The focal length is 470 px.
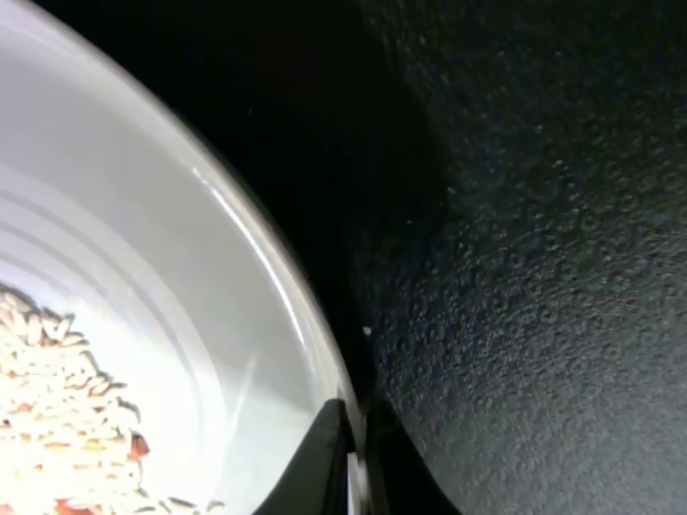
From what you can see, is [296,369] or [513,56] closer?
[513,56]

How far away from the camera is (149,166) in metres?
0.082

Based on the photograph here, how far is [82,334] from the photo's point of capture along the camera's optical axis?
9.4 centimetres

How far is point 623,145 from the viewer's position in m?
0.072

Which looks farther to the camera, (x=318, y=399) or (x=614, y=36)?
(x=318, y=399)

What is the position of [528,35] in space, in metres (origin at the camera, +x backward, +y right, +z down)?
(-0.068, 0.028, -0.033)

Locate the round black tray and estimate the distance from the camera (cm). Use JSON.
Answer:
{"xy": [590, 286], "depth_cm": 8.2}

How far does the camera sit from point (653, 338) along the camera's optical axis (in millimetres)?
83

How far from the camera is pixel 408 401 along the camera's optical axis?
0.323 ft

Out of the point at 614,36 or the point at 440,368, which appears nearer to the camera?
the point at 614,36

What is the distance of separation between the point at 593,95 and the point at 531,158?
1.3 centimetres

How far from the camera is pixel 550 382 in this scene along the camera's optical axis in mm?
91

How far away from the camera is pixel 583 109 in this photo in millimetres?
71

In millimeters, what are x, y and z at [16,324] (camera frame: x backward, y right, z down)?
(-95, -65, 13)

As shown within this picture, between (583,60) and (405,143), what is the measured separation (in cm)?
2.9

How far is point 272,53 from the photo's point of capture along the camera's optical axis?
0.251 feet

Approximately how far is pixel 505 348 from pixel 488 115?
45 mm
